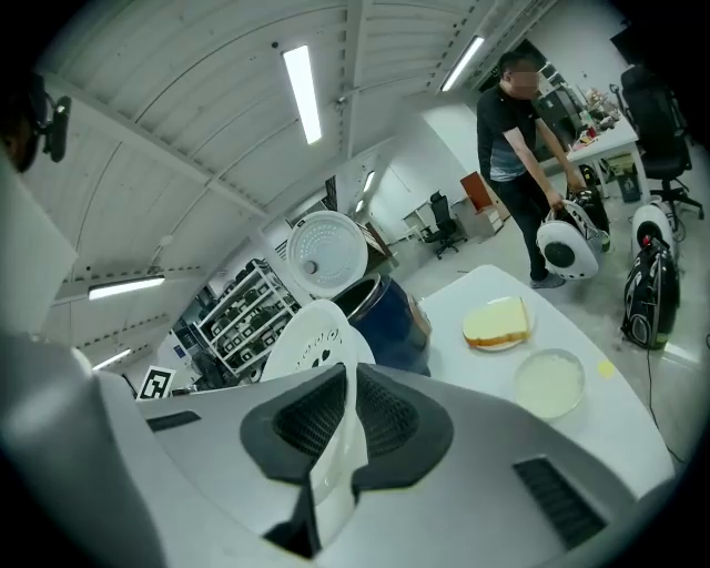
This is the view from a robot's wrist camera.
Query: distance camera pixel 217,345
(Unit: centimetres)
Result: Approximately 284.7 centimetres.
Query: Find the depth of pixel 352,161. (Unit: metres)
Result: Maybe 3.038 metres.
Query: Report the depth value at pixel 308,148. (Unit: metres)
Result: The depth is 2.249 metres.
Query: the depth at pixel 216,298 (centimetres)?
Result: About 278.2 centimetres from the camera.
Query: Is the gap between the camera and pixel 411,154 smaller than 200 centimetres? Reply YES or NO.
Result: NO
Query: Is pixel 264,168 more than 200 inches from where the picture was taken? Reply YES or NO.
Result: NO
